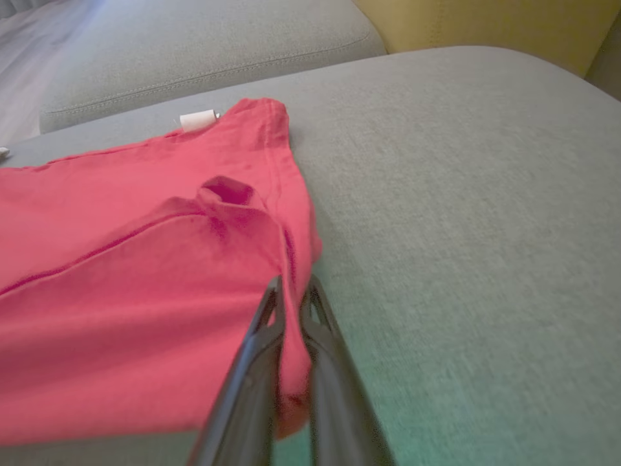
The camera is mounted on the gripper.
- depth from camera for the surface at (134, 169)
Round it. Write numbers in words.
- Twenty-three centimetres.
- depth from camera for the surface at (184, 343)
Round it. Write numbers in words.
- Thirteen centimetres.
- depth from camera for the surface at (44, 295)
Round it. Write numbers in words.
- Fourteen centimetres.
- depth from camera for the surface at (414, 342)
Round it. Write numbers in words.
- Fourteen centimetres.
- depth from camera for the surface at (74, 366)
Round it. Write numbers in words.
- Thirteen centimetres.
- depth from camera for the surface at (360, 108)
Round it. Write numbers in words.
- Twenty-seven centimetres.
